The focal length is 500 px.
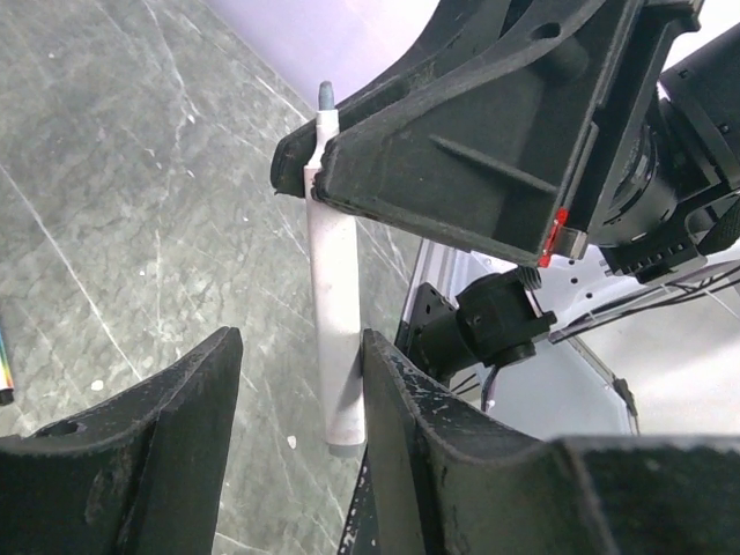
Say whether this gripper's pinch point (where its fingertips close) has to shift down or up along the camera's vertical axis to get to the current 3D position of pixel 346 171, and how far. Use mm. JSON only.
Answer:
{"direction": "up", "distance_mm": 43}

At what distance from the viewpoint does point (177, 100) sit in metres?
0.499

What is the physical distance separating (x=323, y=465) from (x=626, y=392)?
78.8 centimetres

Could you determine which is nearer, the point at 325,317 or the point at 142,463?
the point at 142,463

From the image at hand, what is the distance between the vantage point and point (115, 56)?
465mm

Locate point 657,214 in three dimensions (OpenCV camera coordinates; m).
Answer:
(0.130, -0.029, 0.240)

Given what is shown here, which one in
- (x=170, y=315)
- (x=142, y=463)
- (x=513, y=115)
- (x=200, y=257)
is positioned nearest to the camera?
(x=142, y=463)

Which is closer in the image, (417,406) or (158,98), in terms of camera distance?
(417,406)

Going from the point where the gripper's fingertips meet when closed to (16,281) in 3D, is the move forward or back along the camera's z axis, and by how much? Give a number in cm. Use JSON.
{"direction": "forward", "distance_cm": 16.0}

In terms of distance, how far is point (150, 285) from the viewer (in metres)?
0.378

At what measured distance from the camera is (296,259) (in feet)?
1.684

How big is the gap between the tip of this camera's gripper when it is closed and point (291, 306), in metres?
0.334

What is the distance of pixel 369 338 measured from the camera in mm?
134

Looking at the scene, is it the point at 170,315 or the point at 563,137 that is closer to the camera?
the point at 563,137

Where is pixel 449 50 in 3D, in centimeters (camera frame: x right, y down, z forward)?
(2.4, -6.9, 15.6)

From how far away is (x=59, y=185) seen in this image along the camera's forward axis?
0.361m

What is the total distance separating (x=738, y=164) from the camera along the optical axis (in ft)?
0.696

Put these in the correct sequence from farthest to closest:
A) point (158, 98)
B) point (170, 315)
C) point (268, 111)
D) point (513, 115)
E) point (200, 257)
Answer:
point (268, 111) > point (158, 98) > point (200, 257) > point (170, 315) > point (513, 115)

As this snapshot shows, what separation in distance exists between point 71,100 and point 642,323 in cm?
108.2

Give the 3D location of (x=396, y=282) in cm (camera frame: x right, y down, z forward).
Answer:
(3.0, 0.7, 62.0)

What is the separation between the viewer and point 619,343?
1116 mm

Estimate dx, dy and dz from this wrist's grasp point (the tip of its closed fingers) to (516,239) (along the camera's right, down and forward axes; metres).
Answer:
(0.065, -0.030, 0.010)

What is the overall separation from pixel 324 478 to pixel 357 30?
0.553m

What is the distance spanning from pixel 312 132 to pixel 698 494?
0.113 m

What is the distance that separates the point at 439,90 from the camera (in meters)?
0.128

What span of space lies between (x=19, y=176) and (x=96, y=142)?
0.256 feet

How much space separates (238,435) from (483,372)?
34.5cm
